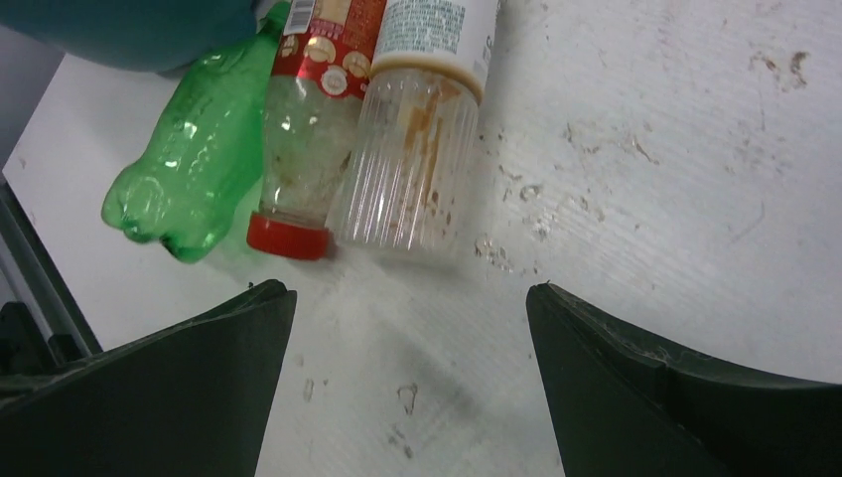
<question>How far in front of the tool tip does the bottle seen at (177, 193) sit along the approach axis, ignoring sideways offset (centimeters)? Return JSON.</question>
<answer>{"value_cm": 7.8}</answer>
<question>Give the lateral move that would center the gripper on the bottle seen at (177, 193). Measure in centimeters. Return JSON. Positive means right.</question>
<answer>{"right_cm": -12.1}</answer>
